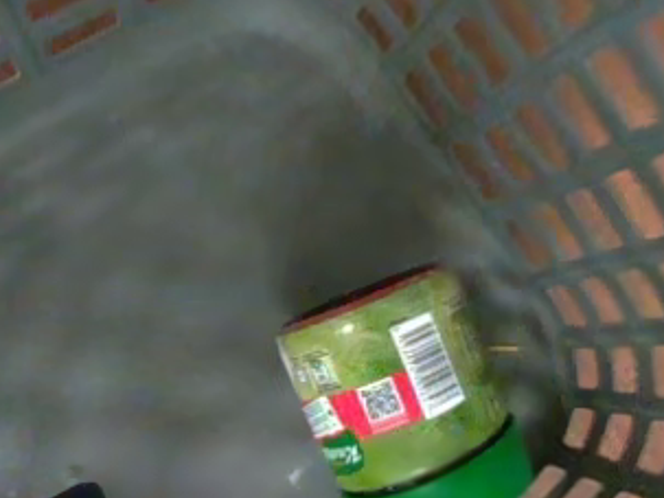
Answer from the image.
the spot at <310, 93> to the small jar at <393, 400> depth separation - 7.7 centimeters
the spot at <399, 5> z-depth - 25.4 centimeters
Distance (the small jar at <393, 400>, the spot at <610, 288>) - 9.7 centimeters
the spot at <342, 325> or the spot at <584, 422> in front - the spot at <342, 325>
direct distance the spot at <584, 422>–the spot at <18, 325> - 21.2 centimeters
